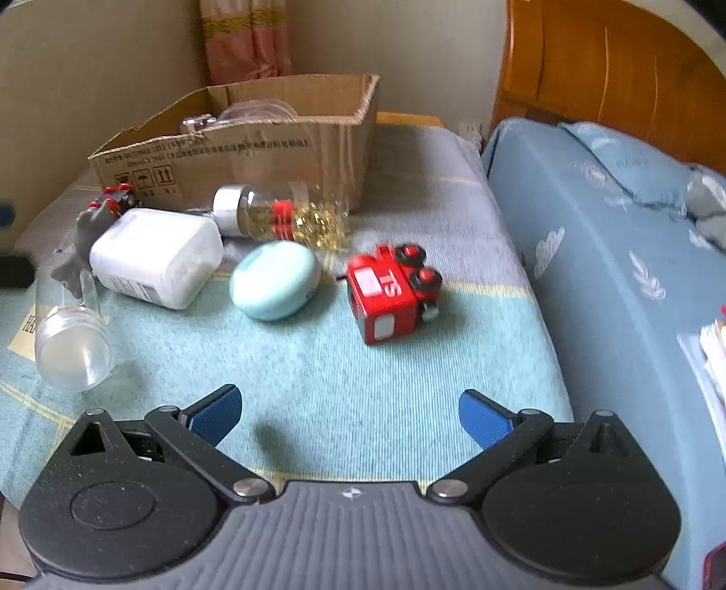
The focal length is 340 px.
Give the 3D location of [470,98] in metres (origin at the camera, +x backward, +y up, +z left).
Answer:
(-0.999, 0.781, -0.427)

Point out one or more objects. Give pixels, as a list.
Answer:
- clear plastic cup (73,345)

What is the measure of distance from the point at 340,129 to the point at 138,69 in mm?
676

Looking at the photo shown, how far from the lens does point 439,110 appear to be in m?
1.06

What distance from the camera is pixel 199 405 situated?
0.333 feet

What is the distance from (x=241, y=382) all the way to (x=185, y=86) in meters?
0.92

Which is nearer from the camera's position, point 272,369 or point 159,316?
point 272,369

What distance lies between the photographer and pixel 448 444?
149 millimetres

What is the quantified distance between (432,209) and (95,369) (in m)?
0.28

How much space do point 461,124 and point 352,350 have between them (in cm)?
123.0

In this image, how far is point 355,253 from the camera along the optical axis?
237 mm

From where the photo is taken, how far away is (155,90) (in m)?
0.56

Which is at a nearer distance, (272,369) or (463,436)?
(463,436)

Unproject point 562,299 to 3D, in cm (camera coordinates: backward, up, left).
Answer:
(-54.5, 2.3, -39.2)

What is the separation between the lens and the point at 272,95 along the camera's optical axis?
0.39m

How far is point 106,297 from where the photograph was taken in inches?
8.25

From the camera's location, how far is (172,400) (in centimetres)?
16.2

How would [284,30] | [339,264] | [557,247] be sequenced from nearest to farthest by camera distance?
[339,264] < [557,247] < [284,30]
